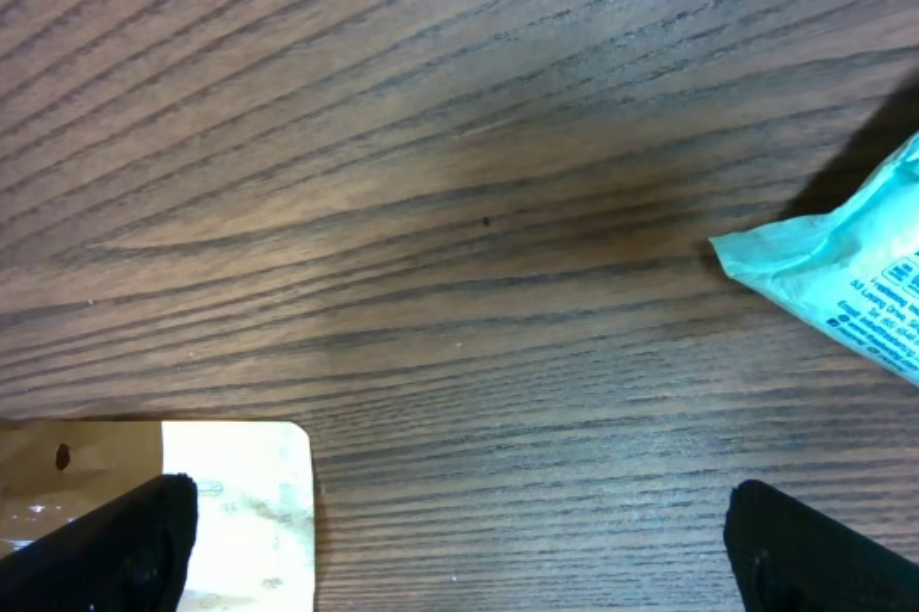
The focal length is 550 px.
Prompt: Does a leftward nudge carry the beige PanTree pouch located at [21, 475] away from the centre or toward the centre of the image?
Response: away from the centre

Prompt: If a sheet slid horizontally across the camera's lens and covered the beige PanTree pouch located at [21, 475] before the packet located at [890, 269], which side did it come in from, right or left?
Response: left

Prompt: Would turning the camera right swing it away from or toward the packet located at [890, 269]?
Response: toward

